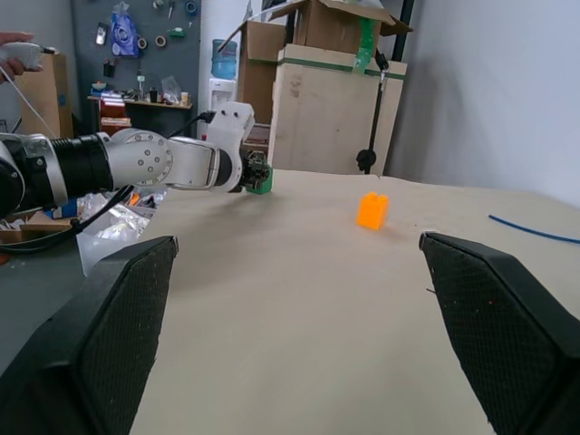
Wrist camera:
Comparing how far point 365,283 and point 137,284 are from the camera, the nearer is point 137,284.
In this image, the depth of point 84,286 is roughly 69 millimetres.
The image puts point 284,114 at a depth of 1328 millimetres.
